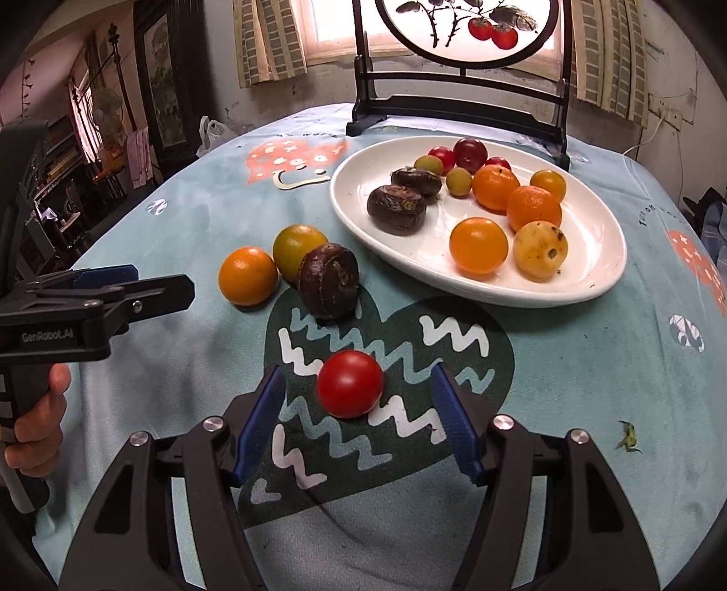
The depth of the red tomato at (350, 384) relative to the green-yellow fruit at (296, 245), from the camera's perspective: closer.
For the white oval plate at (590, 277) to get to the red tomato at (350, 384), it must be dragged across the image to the left.
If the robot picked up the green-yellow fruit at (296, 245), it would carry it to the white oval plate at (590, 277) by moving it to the right in the frame.
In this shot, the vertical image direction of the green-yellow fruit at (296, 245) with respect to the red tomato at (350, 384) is up.
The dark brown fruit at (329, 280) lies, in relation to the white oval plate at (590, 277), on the left side of it in the image.
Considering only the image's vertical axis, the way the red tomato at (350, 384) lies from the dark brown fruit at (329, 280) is down.
